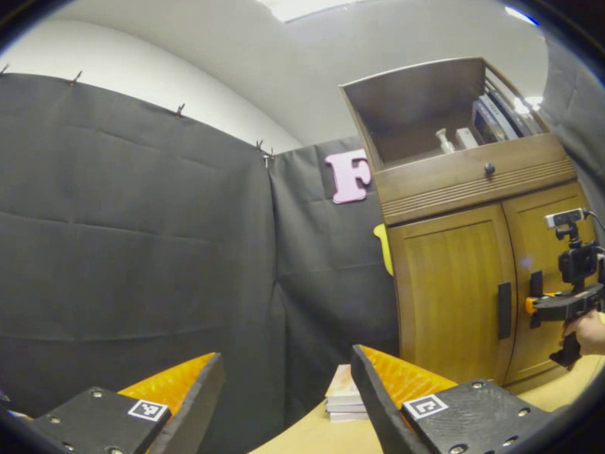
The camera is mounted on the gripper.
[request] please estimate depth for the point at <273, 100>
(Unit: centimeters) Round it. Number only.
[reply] 236
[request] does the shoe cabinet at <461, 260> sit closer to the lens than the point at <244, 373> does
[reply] yes
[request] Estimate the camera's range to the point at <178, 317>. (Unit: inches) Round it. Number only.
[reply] 27
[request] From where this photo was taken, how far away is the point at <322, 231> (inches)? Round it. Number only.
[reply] 50
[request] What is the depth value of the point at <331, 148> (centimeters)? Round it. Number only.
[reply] 144
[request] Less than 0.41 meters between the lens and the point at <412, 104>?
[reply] no
